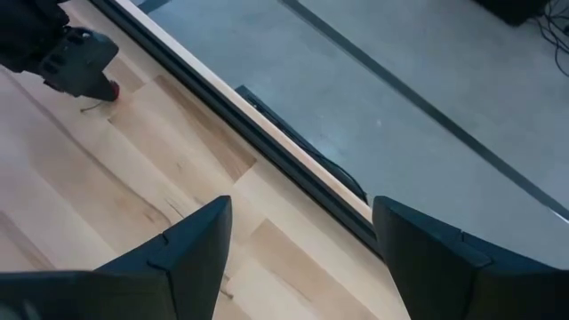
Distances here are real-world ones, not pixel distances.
Measure the point at 320,148 to the point at 556,224, straight line.
1.3 m.
Compare the depth of the point at 556,224 and the point at 75,95. Which is farther?
The point at 556,224.
How far does the point at 92,183 lie from the point of view of this shot?
0.3 m.
Please report the distance between the lens and the point at 506,178.
1.5 m.
Guess how far the point at 320,148 is from the lens.
1.3 m.
camera to the point at 272,78 distance pls
1.4 m.
Less than 1 m from the camera: is that where the point at 470,129 is? Reply YES or NO.
NO.
Determine the distance from the point at 272,78 to the point at 506,178.
1.3 m.
